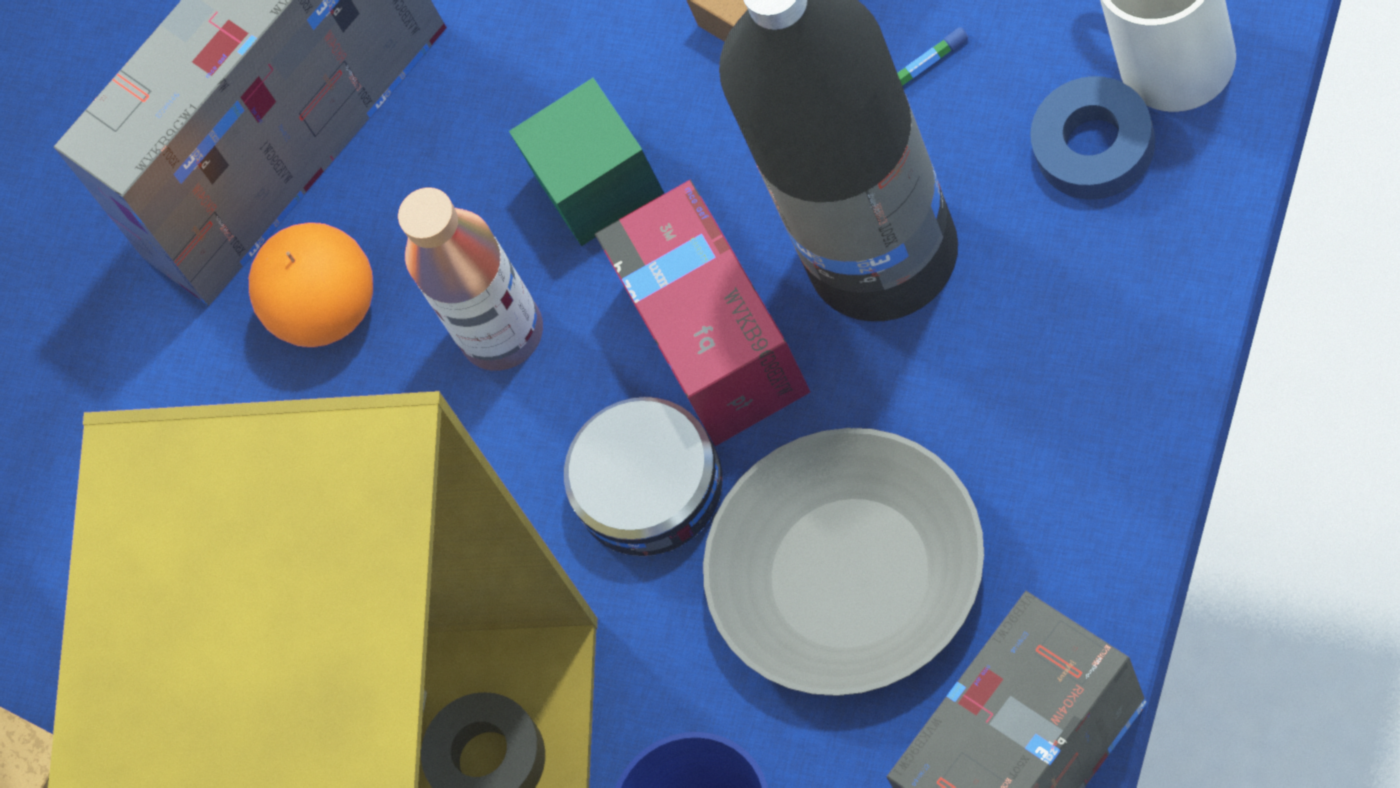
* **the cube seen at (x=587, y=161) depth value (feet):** 7.6
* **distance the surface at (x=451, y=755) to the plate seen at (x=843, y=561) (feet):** 0.8
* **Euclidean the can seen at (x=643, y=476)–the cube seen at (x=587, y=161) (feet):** 0.6
